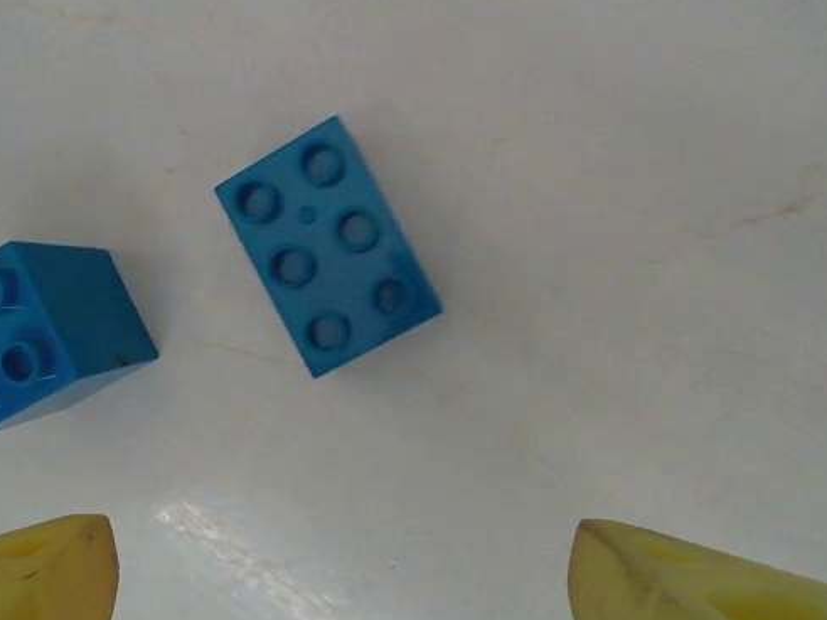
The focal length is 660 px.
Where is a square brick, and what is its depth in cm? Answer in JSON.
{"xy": [24, 336], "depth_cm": 13.2}
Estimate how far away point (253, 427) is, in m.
0.164
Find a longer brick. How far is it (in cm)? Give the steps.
Location: (325, 243)
Edges: (276, 150), (379, 344)
Apparent size = sqrt((379 - 276)^2 + (344 - 150)^2) = 220 px
Physical size: about 4.6 cm
Distance = focal length * physical size / apparent size = 660 * 4.6 / 220 = 13.8 cm
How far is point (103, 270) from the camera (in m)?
0.162
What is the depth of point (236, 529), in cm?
16.6
